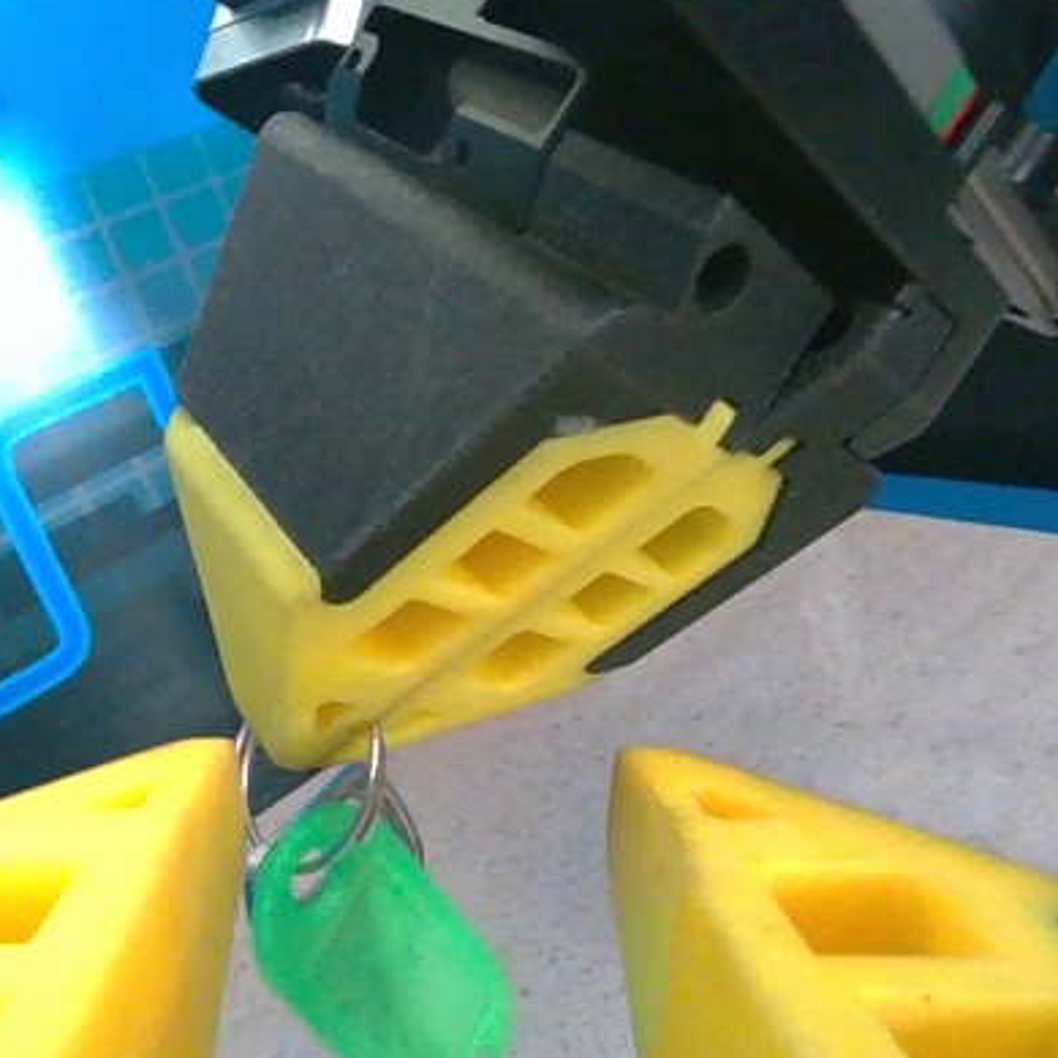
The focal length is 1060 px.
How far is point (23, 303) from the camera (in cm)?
59.1
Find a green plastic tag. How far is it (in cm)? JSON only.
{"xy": [373, 958], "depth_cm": 10.9}
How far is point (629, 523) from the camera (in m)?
0.10
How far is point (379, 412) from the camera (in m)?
0.09
